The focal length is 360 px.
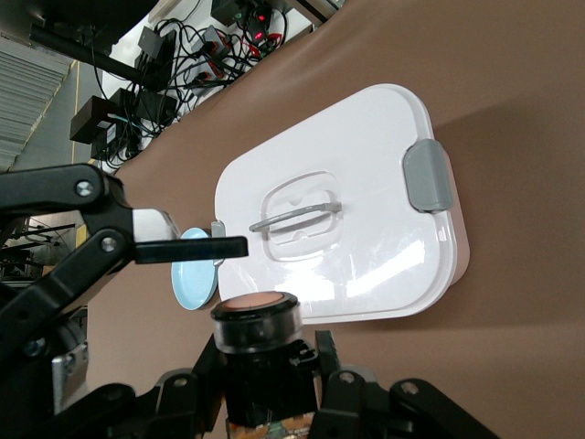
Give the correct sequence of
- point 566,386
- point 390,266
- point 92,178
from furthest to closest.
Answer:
point 566,386
point 390,266
point 92,178

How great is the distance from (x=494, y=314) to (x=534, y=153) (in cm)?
18.6

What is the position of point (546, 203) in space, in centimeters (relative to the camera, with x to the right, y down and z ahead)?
(27.2, -1.9, 37.9)

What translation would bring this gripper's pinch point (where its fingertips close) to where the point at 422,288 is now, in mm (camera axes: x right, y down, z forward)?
(122, -1, 142)

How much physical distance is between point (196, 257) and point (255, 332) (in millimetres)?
40

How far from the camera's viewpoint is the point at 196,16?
3.133ft

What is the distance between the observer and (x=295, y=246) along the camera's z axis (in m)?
0.410

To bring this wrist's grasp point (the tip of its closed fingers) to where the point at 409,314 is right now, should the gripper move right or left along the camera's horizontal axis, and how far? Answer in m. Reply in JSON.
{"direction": "right", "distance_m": 0.114}

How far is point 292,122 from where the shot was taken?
64.9cm

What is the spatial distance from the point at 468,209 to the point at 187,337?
2.081 ft

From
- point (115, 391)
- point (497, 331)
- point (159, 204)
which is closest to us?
point (115, 391)

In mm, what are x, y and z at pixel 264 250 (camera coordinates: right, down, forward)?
(-37, 36, 439)

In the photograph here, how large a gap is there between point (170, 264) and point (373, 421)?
0.841 m

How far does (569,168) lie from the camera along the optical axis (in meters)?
0.369

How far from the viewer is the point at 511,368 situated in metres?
0.383

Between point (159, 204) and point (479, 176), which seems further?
point (159, 204)

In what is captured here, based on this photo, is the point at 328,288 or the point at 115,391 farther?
the point at 328,288

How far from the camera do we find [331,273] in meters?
0.372

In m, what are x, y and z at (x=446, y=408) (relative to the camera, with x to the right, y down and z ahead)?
(0.043, 0.053, 0.099)

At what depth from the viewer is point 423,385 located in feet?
0.357

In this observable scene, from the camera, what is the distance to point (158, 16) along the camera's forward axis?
1.100m

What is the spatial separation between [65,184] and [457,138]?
1.455ft

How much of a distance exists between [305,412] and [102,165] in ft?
4.476

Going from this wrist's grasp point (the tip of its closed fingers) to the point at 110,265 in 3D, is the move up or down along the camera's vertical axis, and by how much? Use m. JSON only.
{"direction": "up", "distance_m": 0.043}

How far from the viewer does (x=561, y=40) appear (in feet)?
1.267

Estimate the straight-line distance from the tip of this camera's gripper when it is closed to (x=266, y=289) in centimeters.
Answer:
26.9

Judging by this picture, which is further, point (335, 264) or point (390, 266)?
point (335, 264)
